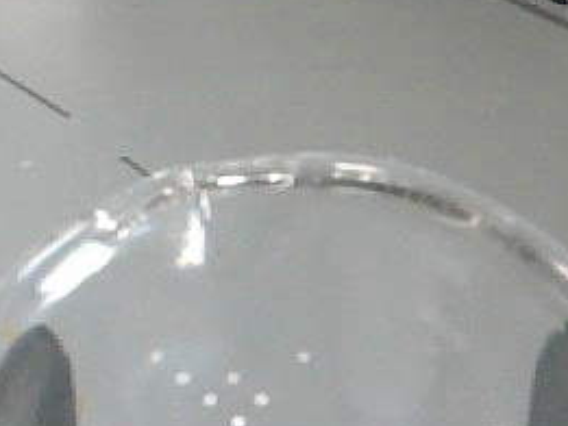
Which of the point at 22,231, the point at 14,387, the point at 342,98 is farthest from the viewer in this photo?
the point at 342,98

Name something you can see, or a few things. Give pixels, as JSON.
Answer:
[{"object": "small clear glass beaker", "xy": [307, 294]}]

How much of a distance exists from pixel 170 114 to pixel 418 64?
1.921 feet

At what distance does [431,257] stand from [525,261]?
0.010 metres

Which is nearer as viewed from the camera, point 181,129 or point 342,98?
point 181,129

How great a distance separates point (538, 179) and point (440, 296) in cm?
197.1

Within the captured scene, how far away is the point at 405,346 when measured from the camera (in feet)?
0.398

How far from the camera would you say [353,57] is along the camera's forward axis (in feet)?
7.528

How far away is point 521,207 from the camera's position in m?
1.955

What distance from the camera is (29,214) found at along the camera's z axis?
5.825ft

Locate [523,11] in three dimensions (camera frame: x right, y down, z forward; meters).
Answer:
(0.577, -0.486, 2.557)

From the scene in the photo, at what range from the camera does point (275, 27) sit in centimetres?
234.9

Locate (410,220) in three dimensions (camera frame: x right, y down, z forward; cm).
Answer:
(1.4, 0.1, 12.0)

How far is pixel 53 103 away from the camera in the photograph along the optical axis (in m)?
2.024

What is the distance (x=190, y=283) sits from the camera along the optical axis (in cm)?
11.9

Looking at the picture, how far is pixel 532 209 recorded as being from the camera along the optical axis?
1.953 metres

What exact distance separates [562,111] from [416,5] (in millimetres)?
480

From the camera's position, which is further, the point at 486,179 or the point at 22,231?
the point at 486,179
